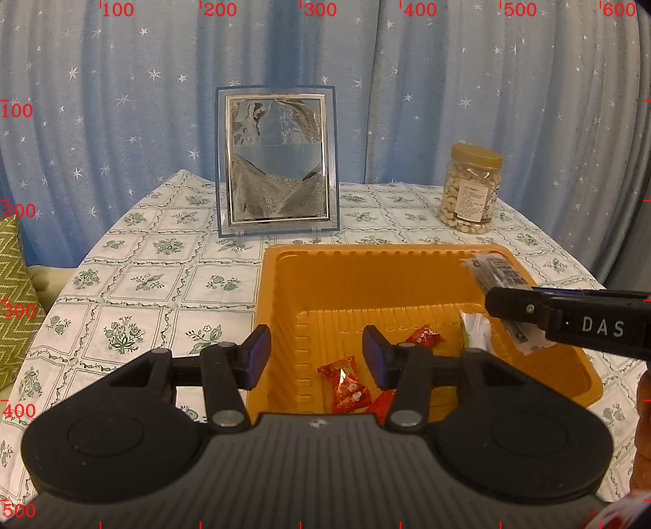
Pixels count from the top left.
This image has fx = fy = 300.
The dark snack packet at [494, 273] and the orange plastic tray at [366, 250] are 0.134 metres apart.
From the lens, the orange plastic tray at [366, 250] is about 0.295 metres away.
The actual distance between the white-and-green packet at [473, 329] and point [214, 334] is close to 0.252 metres.
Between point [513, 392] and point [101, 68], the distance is 0.846 metres.
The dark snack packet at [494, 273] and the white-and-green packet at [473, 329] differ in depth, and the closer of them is the dark snack packet.
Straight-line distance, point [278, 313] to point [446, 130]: 0.658 metres.
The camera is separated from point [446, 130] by 0.661 metres.
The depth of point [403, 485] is 0.040 metres.
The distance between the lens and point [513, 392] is 0.060 metres.
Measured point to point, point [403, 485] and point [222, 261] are 0.370 metres apart.
